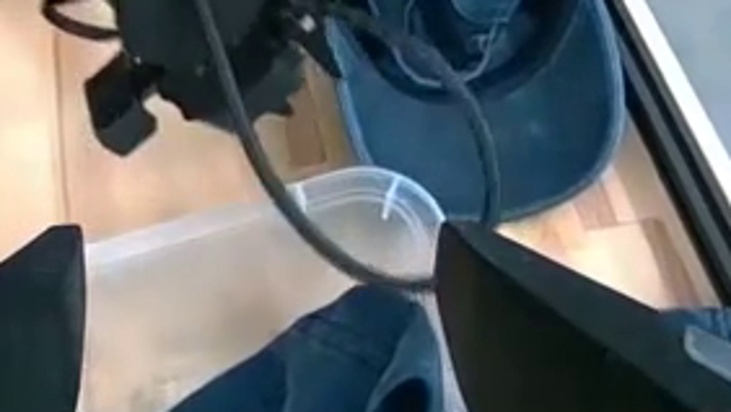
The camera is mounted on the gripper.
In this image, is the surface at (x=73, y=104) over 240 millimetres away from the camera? yes
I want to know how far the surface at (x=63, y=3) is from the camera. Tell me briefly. That's 571 millimetres.
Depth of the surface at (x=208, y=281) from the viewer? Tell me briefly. Looks like 492 millimetres.
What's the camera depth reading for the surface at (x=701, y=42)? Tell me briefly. The camera is 1643 millimetres from the surface at (x=701, y=42).
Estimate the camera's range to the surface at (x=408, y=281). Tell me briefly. Approximately 381 millimetres.
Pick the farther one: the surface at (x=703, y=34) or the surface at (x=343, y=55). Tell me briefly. The surface at (x=703, y=34), it's more distant.
